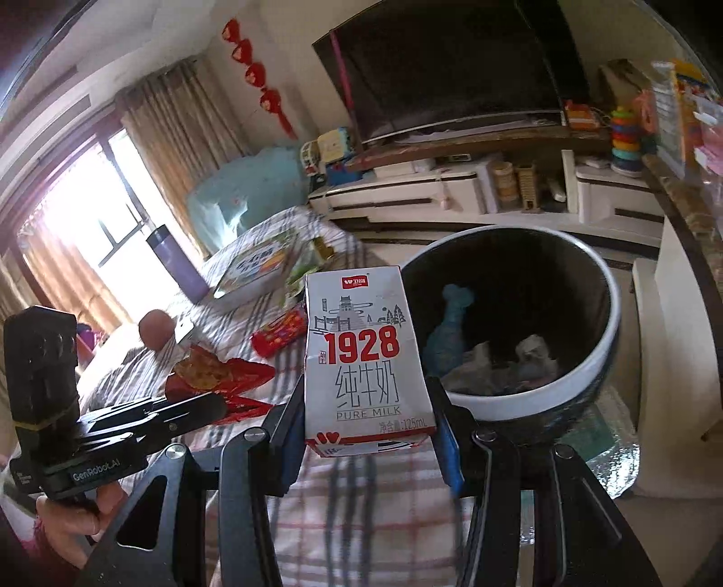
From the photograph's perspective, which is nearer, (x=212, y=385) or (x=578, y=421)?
(x=578, y=421)

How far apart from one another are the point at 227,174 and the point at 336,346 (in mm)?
2264

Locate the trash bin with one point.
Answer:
(610, 334)

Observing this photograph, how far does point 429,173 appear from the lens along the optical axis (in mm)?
1099

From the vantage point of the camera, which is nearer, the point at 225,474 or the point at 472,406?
the point at 225,474

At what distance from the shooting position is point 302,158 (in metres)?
1.585

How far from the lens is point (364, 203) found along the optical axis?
142.8 cm

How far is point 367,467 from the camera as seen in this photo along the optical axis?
157 millimetres

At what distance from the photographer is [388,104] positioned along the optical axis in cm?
112.2

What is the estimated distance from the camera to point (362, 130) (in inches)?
51.84

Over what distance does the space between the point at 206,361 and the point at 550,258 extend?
0.320 metres

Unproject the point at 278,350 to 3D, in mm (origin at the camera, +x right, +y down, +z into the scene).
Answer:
(-95, 45, 288)

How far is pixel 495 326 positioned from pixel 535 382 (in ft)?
0.311

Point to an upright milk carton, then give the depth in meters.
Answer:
(366,361), 0.109 meters

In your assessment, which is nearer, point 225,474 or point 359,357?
point 225,474

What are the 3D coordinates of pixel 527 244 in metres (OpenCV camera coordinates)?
(0.164, -0.065, 0.244)

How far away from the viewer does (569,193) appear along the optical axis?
0.784 meters

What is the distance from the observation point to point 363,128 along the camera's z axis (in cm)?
130.3

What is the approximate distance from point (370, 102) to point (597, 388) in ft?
5.012
